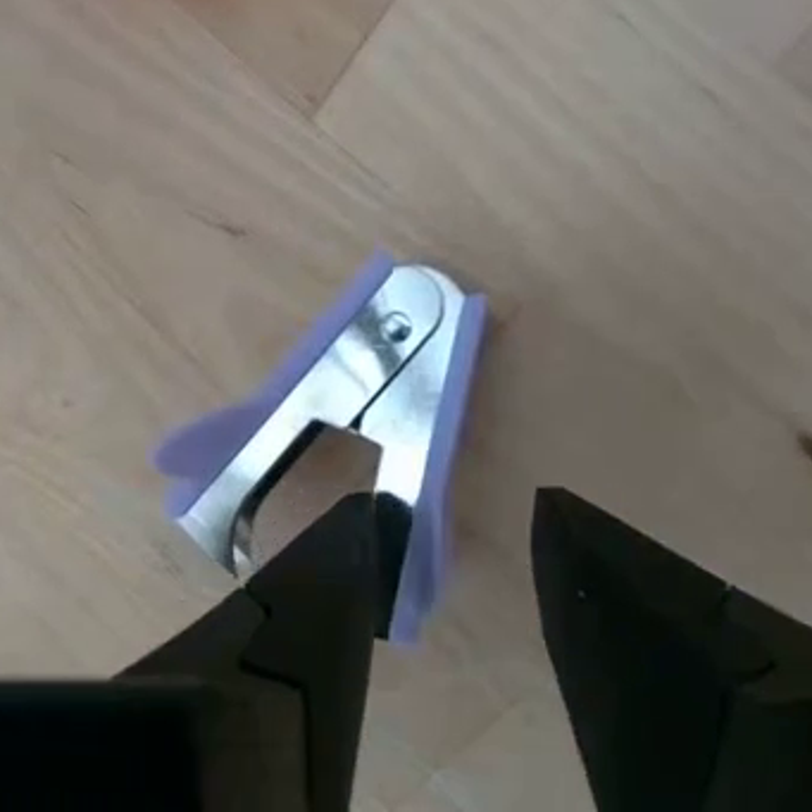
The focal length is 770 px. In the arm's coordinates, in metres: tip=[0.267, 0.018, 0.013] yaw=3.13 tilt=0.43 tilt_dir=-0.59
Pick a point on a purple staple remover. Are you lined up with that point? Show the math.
Purple staple remover: pixel (325, 420)
Spot straight below the gripper: (450, 517)
Error right in the picture ≈ -0.019 m
Error up in the picture ≈ 0.013 m
Picture right, in the arm's axes = (cos(yaw), sin(yaw)) = (cos(3.13), sin(3.13)) = (-1.000, 0.012)
Picture up, in the arm's axes = (-sin(yaw), cos(yaw)) = (-0.012, -1.000)
Move = error right × picture right + error up × picture up = -0.019 × (-1.000, 0.012) + 0.013 × (-0.012, -1.000) = (0.019, -0.013) m
Goal = tip + move = (0.267, 0.018) + (0.019, -0.013) = (0.286, 0.005) m
Length of the move = √(0.019² + (-0.013)²) = 0.023 m
Lined up (within 0.02 m)? 0.023 ≥ 0.02, so no
